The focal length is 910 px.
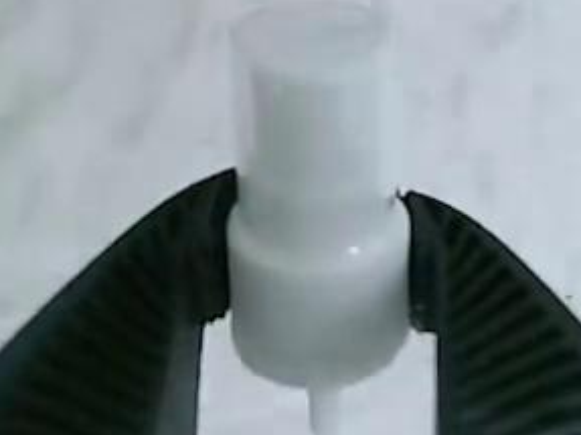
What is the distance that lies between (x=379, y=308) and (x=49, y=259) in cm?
13.9

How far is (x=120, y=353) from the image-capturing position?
0.105 m

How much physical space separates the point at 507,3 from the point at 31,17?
0.121m

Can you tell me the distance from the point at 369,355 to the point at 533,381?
0.109ft

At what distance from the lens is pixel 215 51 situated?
23.2cm

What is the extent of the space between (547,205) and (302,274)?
14.2cm

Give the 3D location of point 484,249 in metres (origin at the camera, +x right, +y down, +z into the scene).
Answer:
(0.026, 0.004, 0.122)

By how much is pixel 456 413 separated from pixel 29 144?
0.166 meters

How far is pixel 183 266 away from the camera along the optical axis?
120mm

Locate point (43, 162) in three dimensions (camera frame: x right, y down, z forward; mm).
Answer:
(-62, -14, 236)

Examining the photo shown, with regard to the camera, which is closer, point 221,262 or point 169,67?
point 221,262

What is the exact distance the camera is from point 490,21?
23.3 centimetres

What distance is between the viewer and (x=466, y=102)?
0.781 ft

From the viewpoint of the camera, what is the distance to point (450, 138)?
0.240 metres

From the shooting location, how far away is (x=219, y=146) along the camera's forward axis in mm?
238

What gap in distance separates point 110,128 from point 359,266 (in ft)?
0.424

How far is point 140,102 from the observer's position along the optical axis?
0.769ft

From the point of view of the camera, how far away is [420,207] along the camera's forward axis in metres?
0.134

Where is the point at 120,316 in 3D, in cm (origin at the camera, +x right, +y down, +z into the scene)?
(-2.0, 1.1, 11.0)

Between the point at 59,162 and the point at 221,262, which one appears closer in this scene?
the point at 221,262
